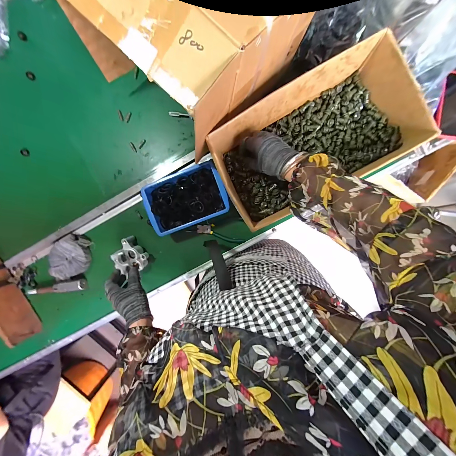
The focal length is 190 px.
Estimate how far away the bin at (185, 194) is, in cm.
52.2
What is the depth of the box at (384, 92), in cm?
43.2
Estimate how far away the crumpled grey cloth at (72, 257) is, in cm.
56.8
